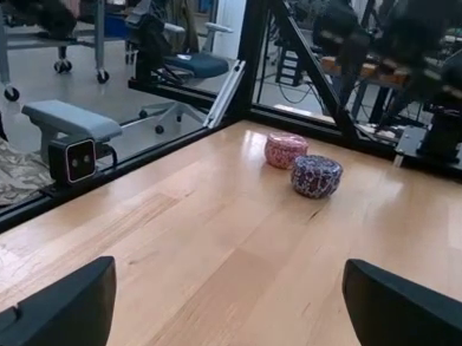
Question: Would rotating the camera to the left push the blue patterned holder at (x=316, y=175) further from the centre of view?
Answer: Yes

Question: Which half of the photo, left or right, would you crop off to keep the blue patterned holder at (x=316, y=175)?
Answer: Left

